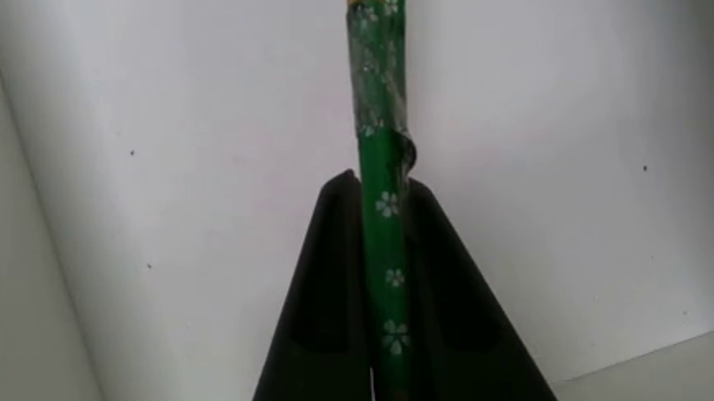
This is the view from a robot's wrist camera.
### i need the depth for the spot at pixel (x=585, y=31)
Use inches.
7.9

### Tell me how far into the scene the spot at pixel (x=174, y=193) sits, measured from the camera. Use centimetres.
20.3

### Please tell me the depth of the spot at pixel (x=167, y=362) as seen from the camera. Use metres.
0.204

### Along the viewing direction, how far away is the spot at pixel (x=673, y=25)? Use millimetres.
199

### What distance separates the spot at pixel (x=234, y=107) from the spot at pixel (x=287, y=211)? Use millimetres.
45

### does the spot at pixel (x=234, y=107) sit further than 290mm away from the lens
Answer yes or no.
No.

